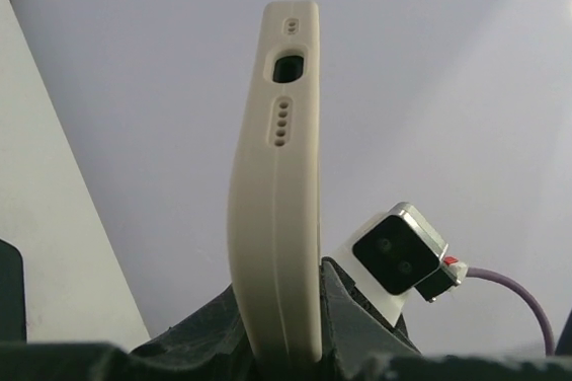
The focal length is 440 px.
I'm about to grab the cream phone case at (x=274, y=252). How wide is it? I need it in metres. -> about 0.013 meters
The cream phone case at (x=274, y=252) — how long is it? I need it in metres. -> about 0.079 meters
